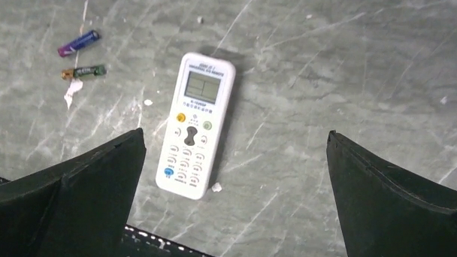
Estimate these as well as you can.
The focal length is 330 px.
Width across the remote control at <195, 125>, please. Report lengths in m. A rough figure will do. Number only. 0.05
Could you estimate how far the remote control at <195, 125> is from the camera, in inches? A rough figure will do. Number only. 11
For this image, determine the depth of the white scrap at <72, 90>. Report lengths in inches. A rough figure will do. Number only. 13
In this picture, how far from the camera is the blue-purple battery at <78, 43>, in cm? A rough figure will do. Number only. 31
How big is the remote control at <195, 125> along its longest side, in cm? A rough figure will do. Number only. 13
